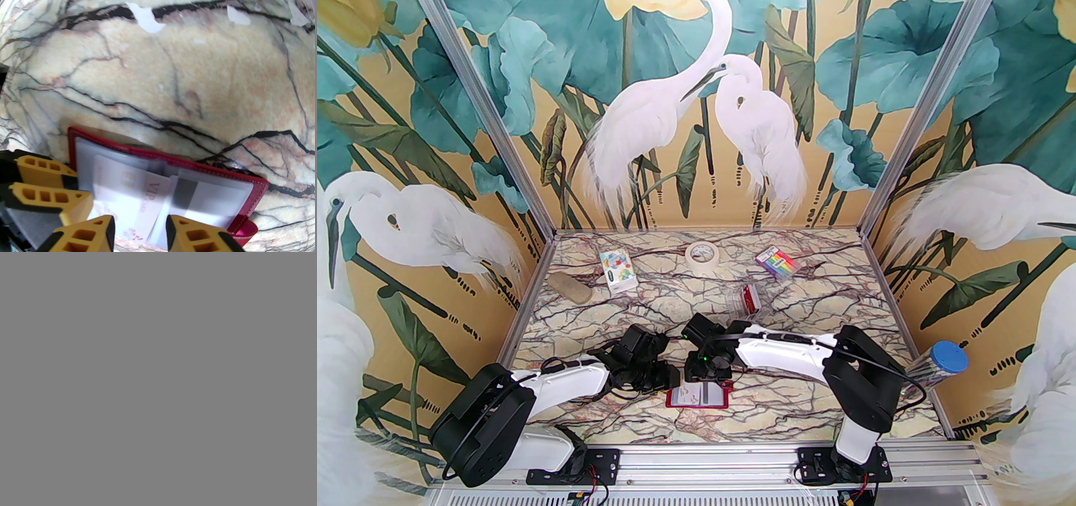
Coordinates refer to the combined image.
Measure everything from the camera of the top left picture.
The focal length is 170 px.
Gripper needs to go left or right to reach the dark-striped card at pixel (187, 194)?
My answer: right.
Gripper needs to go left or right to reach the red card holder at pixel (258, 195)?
My answer: right.
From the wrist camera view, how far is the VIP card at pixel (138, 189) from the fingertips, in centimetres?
Around 2.0 cm, I'd say.
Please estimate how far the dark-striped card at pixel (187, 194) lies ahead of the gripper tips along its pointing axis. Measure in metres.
0.009 m or so.
